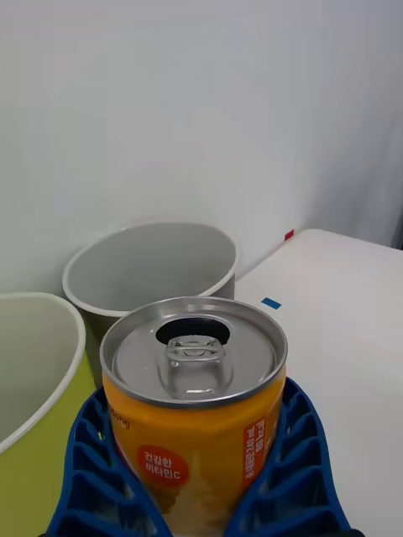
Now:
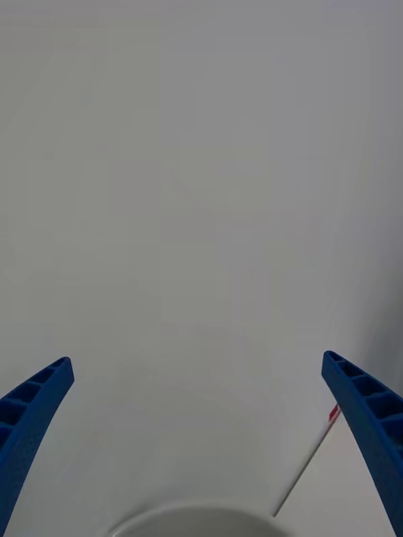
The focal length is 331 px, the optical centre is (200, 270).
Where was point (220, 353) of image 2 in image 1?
[180, 146]
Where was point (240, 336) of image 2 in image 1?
[195, 138]
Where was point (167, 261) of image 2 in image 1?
[137, 70]
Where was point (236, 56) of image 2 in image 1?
out of view
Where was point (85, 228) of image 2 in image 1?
[86, 39]
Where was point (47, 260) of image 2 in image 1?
[68, 55]
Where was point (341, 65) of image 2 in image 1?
out of view
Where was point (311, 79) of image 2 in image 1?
out of view
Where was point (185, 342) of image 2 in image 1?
[154, 130]
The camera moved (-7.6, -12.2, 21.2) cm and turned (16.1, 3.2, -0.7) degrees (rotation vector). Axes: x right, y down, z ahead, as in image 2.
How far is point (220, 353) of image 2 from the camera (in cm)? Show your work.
Match in image 1: (180, 146)
Lens distortion: small
With the camera's turn undone = (180, 146) rotated by (-16.1, -3.2, 0.7) degrees = (164, 244)
Shift in y = 244 − 353 = -109 px
Pixels from centre = 244 − 270 = -26 px
Depth = (focal length × move down − pixels from centre × move ahead) / shift = (331 × (-12.2) − (-26) × 21.2) / (-109) = (-4038.2 − (-551.2)) / (-109) = -3487 / (-109) = 32.0 cm
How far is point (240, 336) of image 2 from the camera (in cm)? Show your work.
Match in image 1: (195, 138)
Lens distortion: small
With the camera's turn undone = (195, 138) rotated by (-16.1, -3.2, 0.7) degrees = (178, 237)
Shift in y = 237 − 336 = -99 px
Pixels from centre = 237 − 270 = -33 px
Depth = (focal length × move down − pixels from centre × move ahead) / shift = (331 × (-12.2) − (-33) × 21.2) / (-99) = (-4038.2 − (-699.6)) / (-99) = -3338.6 / (-99) = 33.7 cm
